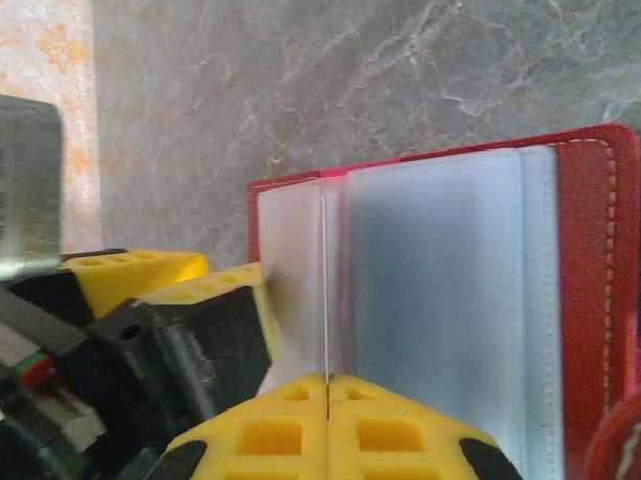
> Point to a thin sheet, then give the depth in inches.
[326, 284], 5.3 inches
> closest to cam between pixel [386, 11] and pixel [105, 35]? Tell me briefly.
Between pixel [386, 11] and pixel [105, 35], the one more in the foreground is pixel [386, 11].
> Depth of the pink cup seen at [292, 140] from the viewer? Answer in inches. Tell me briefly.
This photo doesn't show any pink cup.
